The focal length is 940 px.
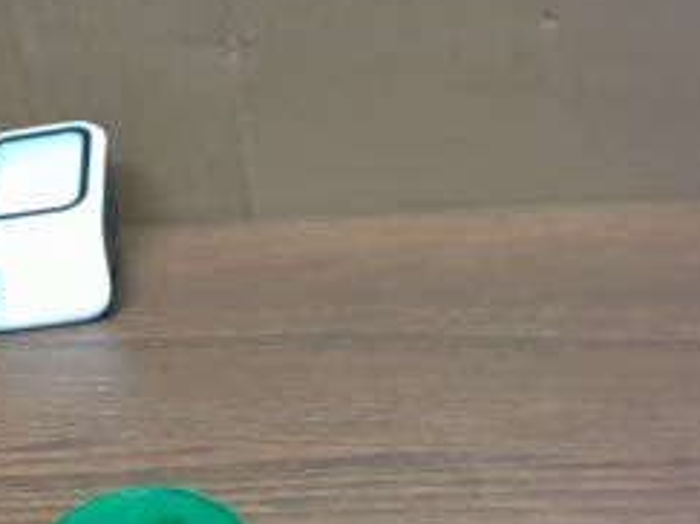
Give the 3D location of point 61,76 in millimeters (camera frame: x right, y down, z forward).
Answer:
(-199, -129, 624)

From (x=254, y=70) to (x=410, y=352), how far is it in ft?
0.754

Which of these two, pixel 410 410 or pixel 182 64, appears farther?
pixel 182 64

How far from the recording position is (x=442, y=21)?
1.904 feet

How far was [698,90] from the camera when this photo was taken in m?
0.583

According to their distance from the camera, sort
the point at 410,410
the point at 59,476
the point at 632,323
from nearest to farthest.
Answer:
1. the point at 59,476
2. the point at 410,410
3. the point at 632,323

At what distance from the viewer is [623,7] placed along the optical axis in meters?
0.566

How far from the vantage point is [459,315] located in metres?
0.510

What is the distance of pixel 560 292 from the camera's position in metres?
0.524

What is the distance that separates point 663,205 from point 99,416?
363 millimetres

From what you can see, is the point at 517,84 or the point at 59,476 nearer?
the point at 59,476

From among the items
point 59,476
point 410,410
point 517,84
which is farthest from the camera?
point 517,84

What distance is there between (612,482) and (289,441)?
5.15 inches

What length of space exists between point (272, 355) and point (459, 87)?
0.218 metres

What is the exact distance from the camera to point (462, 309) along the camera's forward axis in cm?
51.6

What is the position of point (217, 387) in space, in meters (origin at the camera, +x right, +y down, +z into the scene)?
(-0.067, 0.062, 0.462)

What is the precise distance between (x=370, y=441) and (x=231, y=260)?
20.9cm

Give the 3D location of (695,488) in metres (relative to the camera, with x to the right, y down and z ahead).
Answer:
(0.126, 0.085, 0.382)

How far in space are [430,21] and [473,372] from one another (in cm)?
23.0

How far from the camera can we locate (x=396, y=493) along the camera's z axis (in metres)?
0.385

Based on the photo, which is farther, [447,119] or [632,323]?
[447,119]

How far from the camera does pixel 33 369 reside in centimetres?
49.2

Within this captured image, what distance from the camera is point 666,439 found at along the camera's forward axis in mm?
407
